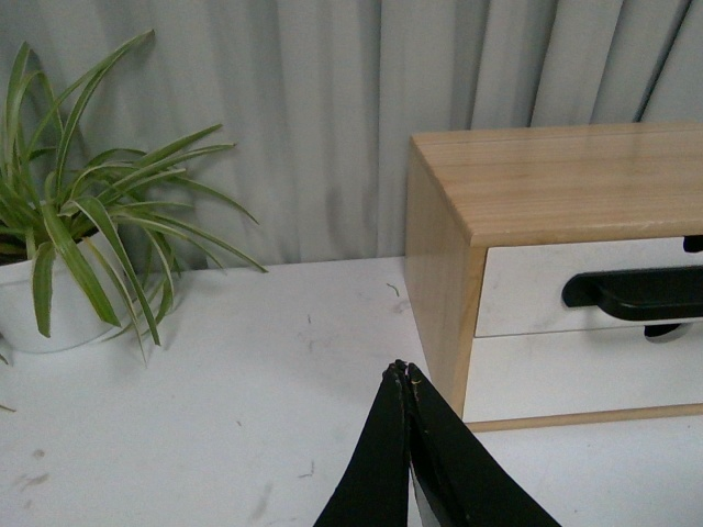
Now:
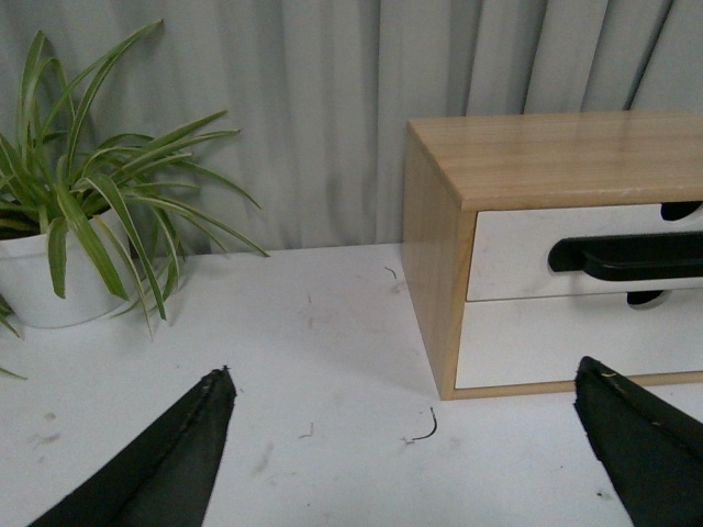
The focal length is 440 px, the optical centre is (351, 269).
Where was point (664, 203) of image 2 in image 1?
[686, 236]
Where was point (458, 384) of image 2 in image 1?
[466, 418]
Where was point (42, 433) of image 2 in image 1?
[29, 472]
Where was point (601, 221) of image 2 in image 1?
[619, 255]
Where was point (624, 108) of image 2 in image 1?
[636, 119]
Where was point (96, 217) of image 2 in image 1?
[85, 240]
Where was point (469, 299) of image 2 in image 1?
[478, 335]
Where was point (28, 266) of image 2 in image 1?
[15, 291]
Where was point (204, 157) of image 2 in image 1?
[199, 172]
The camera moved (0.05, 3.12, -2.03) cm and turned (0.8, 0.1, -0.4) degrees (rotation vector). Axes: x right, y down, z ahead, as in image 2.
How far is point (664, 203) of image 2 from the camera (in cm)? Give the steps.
Match in image 1: (686, 236)
Lens distortion: small
Without the rotation = (686, 236) rotated by (-0.8, -0.1, 0.4) degrees = (685, 245)
Parallax in y = 245 − 203 = 42 px
Pixels from centre = 245 − 269 = -24 px
Depth = (focal length × move down − pixels from centre × move ahead) / parallax = (440 × 3.12 − (-24) × (-2.03)) / 42 = (1372.8 − 48.72) / 42 = 1324.08 / 42 = 31.5 cm
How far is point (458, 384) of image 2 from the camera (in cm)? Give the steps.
Match in image 1: (466, 418)
Lens distortion: small
Without the rotation = (466, 418) rotated by (-0.8, -0.1, 0.4) degrees = (465, 426)
Parallax in y = 426 − 384 = 42 px
Pixels from centre = 426 − 269 = 157 px
Depth = (focal length × move down − pixels from centre × move ahead) / parallax = (440 × 3.12 − 157 × (-2.03)) / 42 = (1372.8 − (-318.71)) / 42 = 1691.51 / 42 = 40.3 cm
